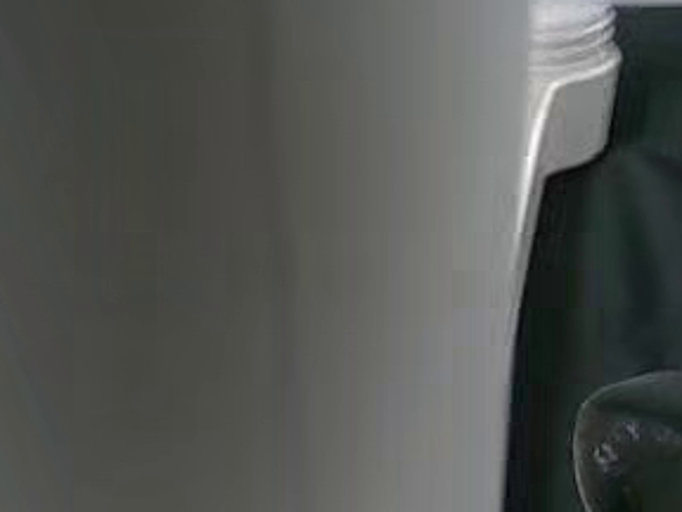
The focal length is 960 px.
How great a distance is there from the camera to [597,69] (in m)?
0.38

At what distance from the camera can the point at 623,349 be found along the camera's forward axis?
10.75 inches

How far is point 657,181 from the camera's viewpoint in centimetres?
34.9

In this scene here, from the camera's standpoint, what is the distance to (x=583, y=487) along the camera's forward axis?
9.5cm

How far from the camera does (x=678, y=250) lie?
31.1 centimetres

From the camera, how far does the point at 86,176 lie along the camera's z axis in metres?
0.05

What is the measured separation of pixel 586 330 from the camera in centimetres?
28.3

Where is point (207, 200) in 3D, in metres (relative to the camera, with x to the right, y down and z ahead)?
(-0.007, -0.003, 0.053)

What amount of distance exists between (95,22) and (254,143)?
0.01m

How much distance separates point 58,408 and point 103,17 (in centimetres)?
2.1

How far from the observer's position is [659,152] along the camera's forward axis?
14.39 inches

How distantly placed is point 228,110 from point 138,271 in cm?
1.0

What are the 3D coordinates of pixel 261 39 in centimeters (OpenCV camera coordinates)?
(-0.5, -1.2, 5.5)

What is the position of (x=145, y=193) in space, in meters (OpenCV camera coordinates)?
(-0.010, -0.003, 0.050)

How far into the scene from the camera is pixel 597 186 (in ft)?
1.16
